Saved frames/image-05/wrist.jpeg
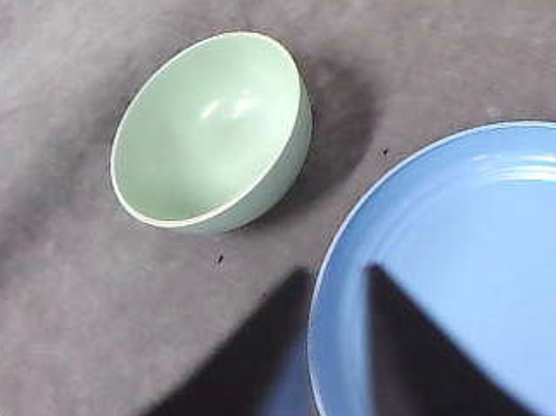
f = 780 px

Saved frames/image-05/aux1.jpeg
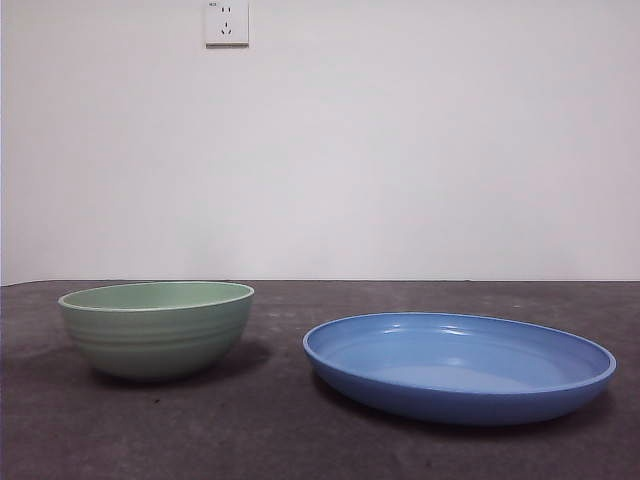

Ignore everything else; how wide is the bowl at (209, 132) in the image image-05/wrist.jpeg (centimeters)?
13.4
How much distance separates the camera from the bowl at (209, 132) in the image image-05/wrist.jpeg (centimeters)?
53.4
